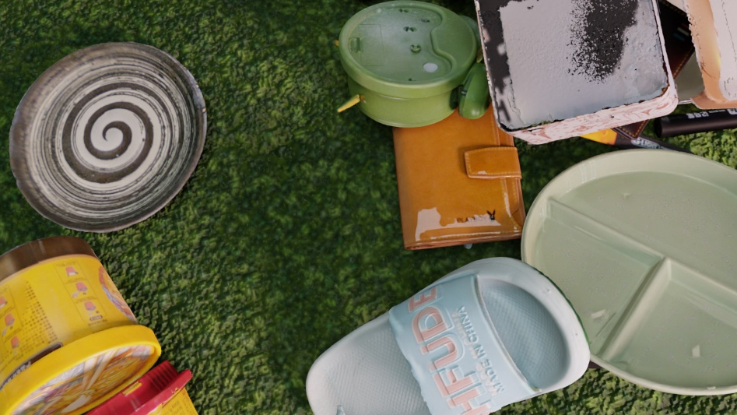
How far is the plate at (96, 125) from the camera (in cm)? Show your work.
Edges: (9, 136), (206, 136)
True span ≈ 17.9 cm
Span in pixels = 206 − 9 = 197 px
Focal length ≈ 710 px
Depth = focal length × true span / span in pixels = 710 × 17.9 / 197 = 64.5 cm
